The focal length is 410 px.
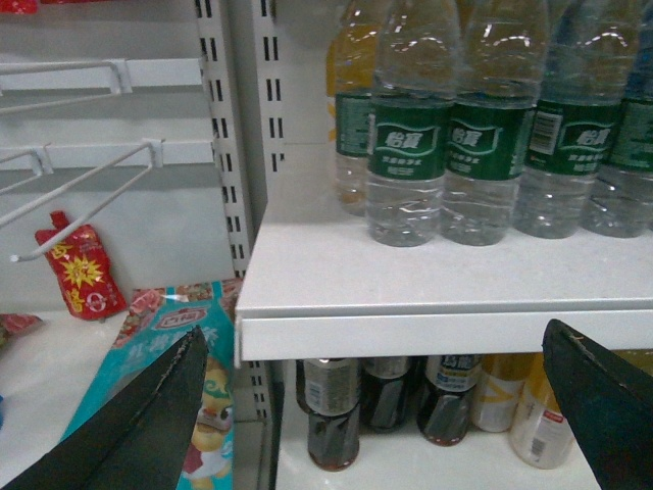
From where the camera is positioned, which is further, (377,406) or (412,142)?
(377,406)

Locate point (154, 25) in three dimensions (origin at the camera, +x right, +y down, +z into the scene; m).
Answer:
(-0.219, -0.279, 0.487)

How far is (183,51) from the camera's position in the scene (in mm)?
505

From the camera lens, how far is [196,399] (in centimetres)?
9.3

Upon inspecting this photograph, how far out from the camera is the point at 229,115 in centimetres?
55.6

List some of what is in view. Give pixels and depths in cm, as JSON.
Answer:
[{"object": "slotted shelf post", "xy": [235, 153], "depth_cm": 58.3}]

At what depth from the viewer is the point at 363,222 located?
1.313 ft

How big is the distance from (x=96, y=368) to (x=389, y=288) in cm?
47.6

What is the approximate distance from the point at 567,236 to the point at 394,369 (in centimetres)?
23.2

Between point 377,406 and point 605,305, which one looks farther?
point 377,406

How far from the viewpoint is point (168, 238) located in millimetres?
632

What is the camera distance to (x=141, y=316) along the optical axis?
63.2 cm

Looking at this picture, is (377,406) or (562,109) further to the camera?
(377,406)

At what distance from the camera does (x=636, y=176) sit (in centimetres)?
33.5

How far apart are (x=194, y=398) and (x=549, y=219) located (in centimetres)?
35.1

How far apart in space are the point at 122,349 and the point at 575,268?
562mm

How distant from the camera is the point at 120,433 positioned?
0.218 ft

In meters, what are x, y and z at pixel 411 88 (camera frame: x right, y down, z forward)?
(0.054, -0.120, 0.290)
